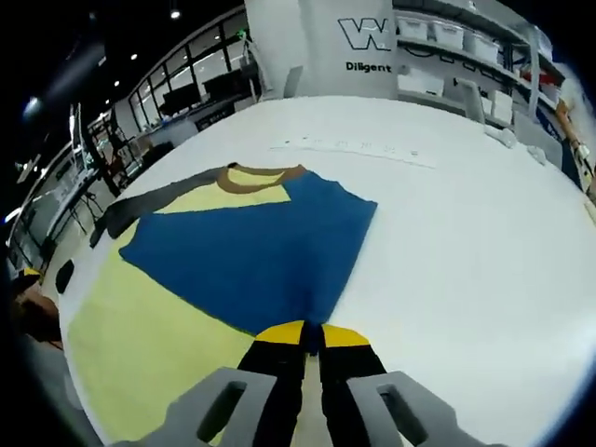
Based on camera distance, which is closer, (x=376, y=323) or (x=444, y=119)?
(x=376, y=323)

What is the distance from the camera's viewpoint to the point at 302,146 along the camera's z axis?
0.319 m

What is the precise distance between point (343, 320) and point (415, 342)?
54 mm

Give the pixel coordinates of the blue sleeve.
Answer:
(251,247)

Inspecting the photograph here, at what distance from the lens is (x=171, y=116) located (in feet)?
5.713

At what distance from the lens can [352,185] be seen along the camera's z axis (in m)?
0.222

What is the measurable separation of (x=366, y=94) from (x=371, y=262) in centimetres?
245.6

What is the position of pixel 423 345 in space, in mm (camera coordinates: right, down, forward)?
(77, 76, 100)

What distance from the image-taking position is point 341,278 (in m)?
0.138

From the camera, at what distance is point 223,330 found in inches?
4.77

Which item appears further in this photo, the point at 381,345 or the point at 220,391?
the point at 381,345

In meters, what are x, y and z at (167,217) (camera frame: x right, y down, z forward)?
(-0.201, -0.023, 0.226)

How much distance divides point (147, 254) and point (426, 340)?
292 millimetres

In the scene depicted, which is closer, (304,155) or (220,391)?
(220,391)

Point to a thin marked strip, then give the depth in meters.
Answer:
(354, 149), 0.291 meters

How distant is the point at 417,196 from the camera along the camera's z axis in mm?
199

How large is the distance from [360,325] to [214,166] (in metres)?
0.347

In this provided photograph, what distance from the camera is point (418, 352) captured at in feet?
0.320

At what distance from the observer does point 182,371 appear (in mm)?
97
